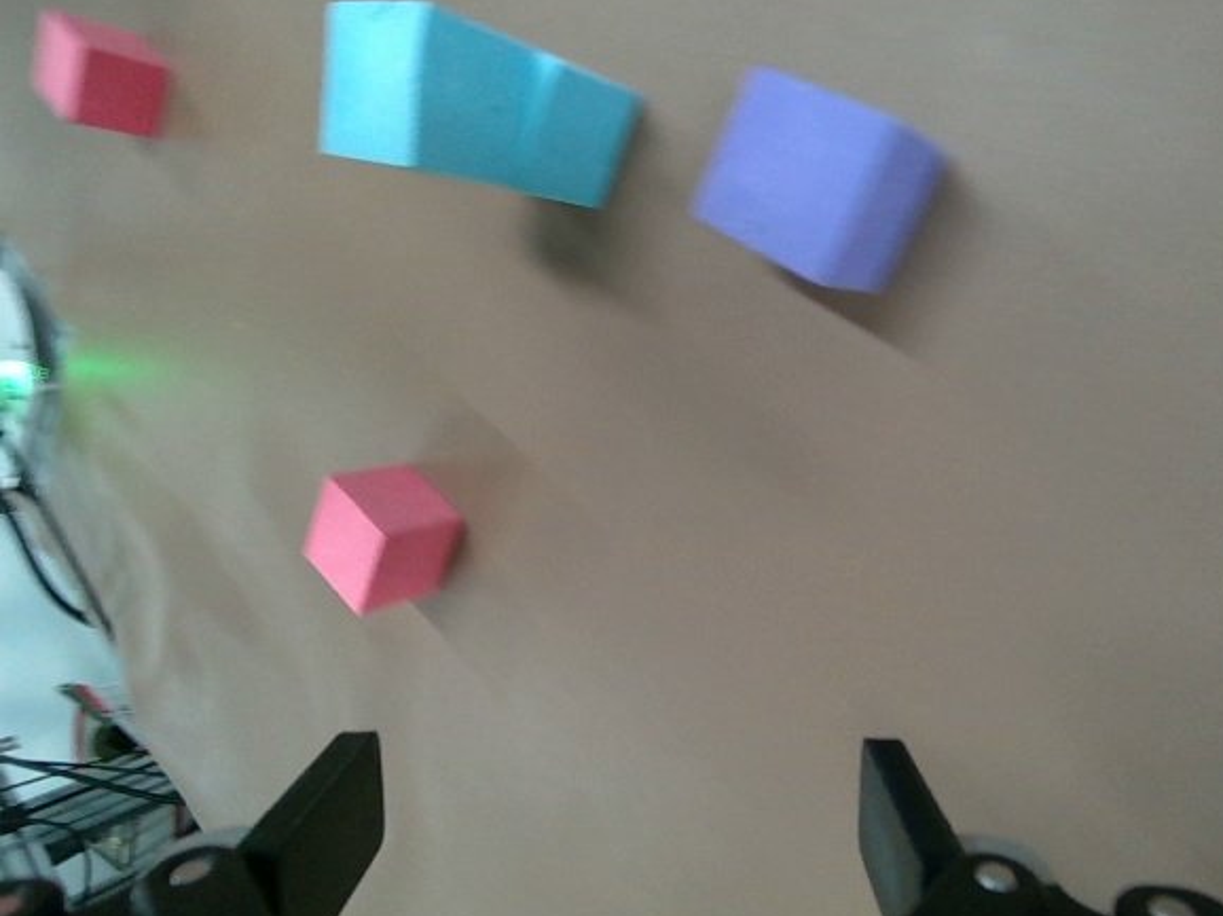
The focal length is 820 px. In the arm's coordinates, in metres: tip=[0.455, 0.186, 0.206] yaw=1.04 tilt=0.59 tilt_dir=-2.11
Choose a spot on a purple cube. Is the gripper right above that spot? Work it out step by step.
Purple cube: at (822, 180)
Spot straight below the gripper: (939, 550)
Gap right in the image ≈ -0.027 m
Gap up in the image ≈ 0.142 m
Image right, in the arm's axes = (cos(yaw), sin(yaw)) = (cos(1.04), sin(1.04)) = (0.506, 0.862)
Image up, in the arm's axes = (-sin(yaw), cos(yaw)) = (-0.862, 0.506)
Move = gap right × image right + gap up × image up = -0.027 × (0.506, 0.862) + 0.142 × (-0.862, 0.506) = (-0.136, 0.049) m
Target = tip + move = (0.455, 0.186) + (-0.136, 0.049) = (0.319, 0.235) m
Distance to move = √((-0.136)² + 0.049²) = 0.145 m
Lined up (within 0.02 m)? 0.145 ≥ 0.02, so no
